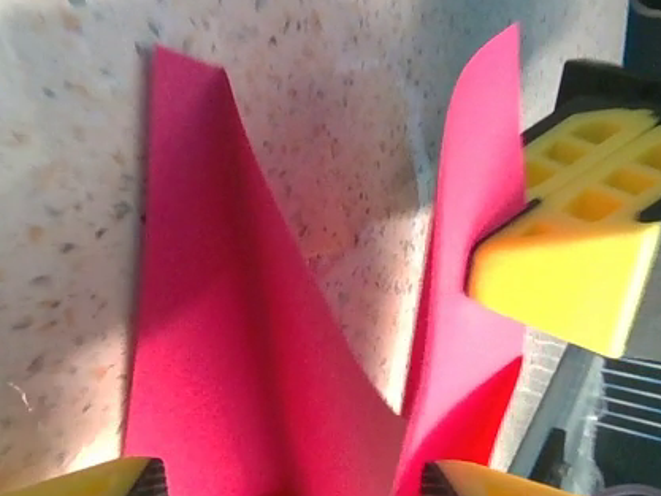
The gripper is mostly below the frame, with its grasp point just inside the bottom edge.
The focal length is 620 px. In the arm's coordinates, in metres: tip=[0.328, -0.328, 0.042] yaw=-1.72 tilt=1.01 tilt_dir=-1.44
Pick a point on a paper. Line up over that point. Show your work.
Paper: pixel (294, 468)
Spot straight below the gripper: (146, 431)
Offset right in the picture ≈ 0.041 m
Offset up in the picture ≈ -0.027 m
Picture right, in the arm's axes = (cos(yaw), sin(yaw)) = (cos(-1.72), sin(-1.72)) = (-0.149, -0.989)
Picture up, in the arm's axes = (-sin(yaw), cos(yaw)) = (0.989, -0.149)
Move = offset right * picture right + offset up * picture up = 0.041 * (-0.149, -0.989) + (-0.027) * (0.989, -0.149) = (-0.033, -0.037) m
New position = tip + move = (0.328, -0.328) + (-0.033, -0.037) = (0.295, -0.365) m
Length of the move = sqrt((-0.033)^2 + (-0.037)^2) = 0.050 m
Lined up before moving (within 0.02 m)? 0.050 >= 0.02, so no
